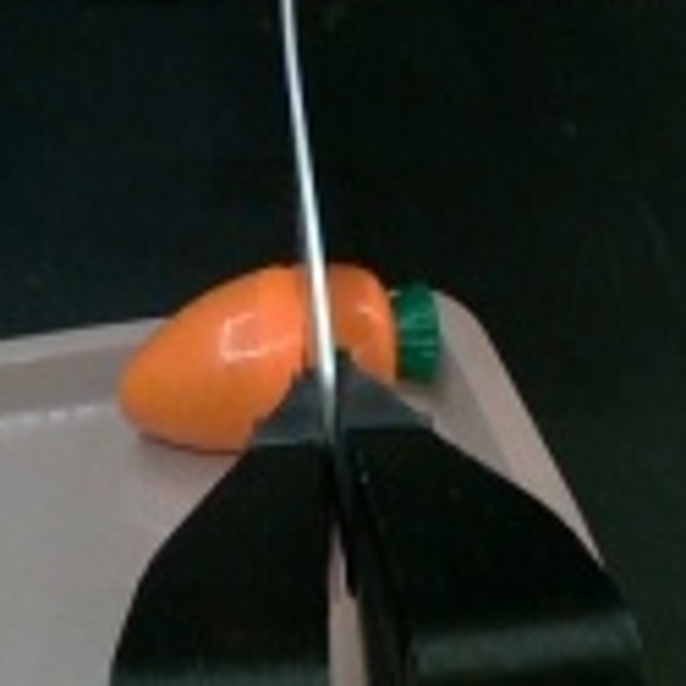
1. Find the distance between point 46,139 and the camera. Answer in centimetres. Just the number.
29.7
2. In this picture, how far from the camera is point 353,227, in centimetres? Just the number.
29.1
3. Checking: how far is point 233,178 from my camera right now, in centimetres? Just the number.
29.7
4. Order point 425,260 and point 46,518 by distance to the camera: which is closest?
point 46,518
